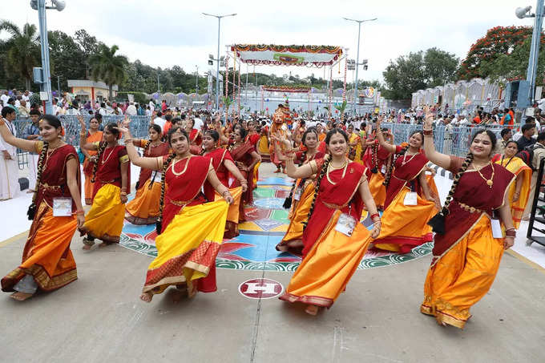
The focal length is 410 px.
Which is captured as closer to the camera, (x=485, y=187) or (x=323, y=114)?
(x=485, y=187)

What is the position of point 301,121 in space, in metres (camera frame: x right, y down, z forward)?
(0.90, -1.86, 12.58)

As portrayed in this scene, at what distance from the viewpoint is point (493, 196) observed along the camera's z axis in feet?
10.4

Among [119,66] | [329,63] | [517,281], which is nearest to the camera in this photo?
[517,281]

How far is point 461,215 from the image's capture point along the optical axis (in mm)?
3287

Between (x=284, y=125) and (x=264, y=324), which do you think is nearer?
(x=264, y=324)

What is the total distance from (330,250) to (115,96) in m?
48.3

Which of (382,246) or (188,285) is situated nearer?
(188,285)

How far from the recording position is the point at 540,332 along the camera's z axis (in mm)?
3215

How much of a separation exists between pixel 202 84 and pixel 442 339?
254 ft

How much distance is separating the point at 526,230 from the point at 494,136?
3.83 m

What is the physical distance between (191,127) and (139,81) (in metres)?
58.0

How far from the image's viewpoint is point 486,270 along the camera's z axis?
306cm

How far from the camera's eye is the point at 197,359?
107 inches

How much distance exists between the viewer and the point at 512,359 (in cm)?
285

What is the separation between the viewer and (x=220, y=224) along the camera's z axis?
134 inches

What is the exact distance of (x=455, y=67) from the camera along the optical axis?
49.1m

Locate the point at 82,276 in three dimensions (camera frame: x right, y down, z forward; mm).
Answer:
(-1887, 945, 4031)

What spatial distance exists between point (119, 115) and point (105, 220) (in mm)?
10109

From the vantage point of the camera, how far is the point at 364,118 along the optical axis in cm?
2523

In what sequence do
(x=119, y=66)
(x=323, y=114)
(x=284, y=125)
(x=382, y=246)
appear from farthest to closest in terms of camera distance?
1. (x=323, y=114)
2. (x=119, y=66)
3. (x=284, y=125)
4. (x=382, y=246)

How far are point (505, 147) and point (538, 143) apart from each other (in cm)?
94

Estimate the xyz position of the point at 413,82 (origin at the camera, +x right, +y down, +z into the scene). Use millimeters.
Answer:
(17348, -12159, 50156)
